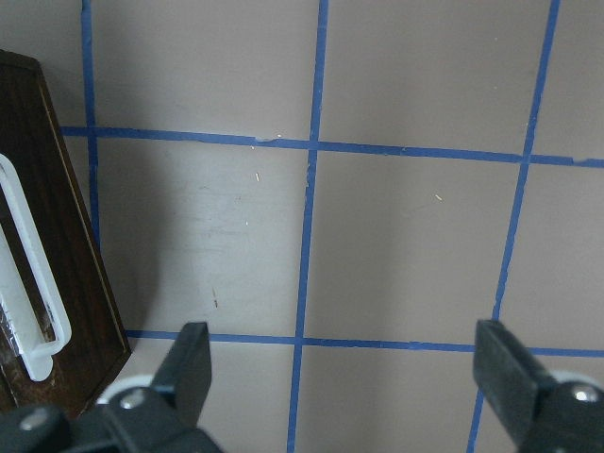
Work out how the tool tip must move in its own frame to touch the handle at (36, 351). left: 23.1 cm, down: 9.9 cm and forward: 16.7 cm
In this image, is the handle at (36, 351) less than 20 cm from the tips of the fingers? nope
